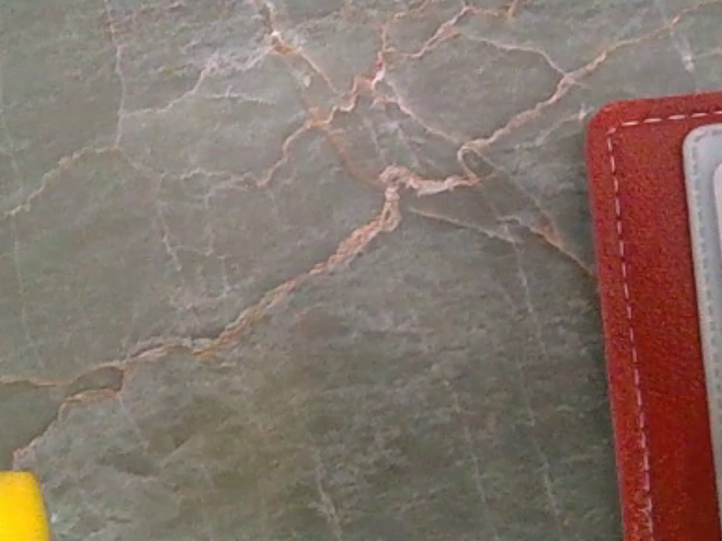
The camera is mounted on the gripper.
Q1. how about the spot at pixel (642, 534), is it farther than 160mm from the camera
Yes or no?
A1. no

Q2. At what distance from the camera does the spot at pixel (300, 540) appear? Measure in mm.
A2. about 118mm

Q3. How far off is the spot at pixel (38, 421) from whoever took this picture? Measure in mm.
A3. about 126mm

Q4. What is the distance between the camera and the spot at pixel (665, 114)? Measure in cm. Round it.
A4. about 10cm

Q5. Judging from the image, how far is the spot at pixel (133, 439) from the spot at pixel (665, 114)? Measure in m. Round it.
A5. about 0.10m

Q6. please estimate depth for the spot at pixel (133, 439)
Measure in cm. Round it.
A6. about 12cm

